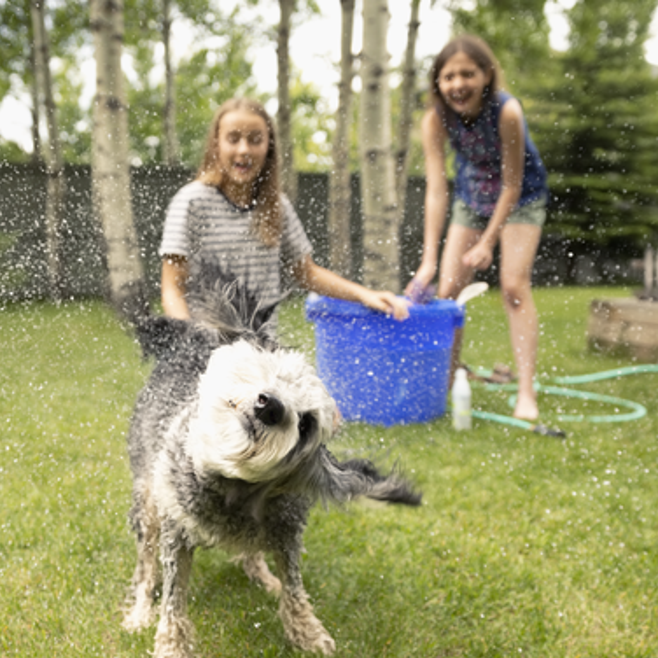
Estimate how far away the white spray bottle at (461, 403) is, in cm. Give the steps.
Edge pixels: (459, 367), (462, 430)
True size ≈ 37.4 cm
Apparent size = √((462 − 459)² + (430 − 367)²) = 63 px
Focal length ≈ 650 px
Depth = focal length × true size ÷ apparent size = 650 × 37.4 ÷ 63 = 385.9 cm
